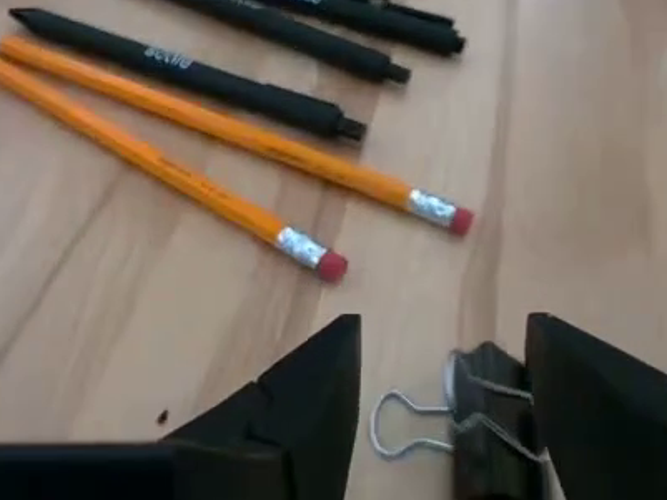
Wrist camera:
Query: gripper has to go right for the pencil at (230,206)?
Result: no
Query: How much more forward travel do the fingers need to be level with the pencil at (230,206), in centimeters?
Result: ~5.3cm
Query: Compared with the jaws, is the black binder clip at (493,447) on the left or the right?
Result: right
